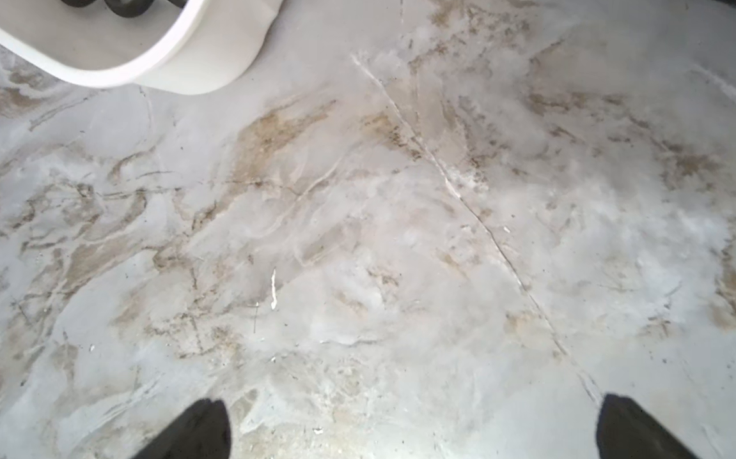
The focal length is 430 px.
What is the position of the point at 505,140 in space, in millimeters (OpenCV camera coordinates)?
(66, -40, 194)

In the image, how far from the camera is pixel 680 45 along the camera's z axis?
170 millimetres

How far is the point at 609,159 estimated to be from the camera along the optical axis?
0.596 feet

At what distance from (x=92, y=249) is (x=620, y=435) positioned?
0.27 m

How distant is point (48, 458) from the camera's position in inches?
10.71

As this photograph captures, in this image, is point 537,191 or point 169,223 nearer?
point 537,191

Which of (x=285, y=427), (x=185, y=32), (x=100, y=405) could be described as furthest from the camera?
(x=100, y=405)

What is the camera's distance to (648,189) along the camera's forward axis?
17.8 cm

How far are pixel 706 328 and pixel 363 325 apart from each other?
0.15 metres

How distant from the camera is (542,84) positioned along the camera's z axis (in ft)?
0.62

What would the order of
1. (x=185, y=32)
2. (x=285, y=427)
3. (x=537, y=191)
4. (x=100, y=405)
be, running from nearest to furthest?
(x=185, y=32), (x=537, y=191), (x=285, y=427), (x=100, y=405)

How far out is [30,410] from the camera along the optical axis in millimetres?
275

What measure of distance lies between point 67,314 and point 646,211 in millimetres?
306

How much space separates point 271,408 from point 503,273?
13.2 cm

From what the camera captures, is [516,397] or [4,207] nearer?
[516,397]

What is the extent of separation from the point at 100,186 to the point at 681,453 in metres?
0.28

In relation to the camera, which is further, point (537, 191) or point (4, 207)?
point (4, 207)

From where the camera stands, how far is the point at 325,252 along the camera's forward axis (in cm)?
22.2

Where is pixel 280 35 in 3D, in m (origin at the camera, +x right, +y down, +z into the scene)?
(-0.046, -0.097, 0.225)

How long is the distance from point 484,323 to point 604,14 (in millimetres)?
145

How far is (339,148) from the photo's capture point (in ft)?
0.72

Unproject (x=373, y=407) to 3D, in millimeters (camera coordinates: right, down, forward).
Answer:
(4, 78, 218)

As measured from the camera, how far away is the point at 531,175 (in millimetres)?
192
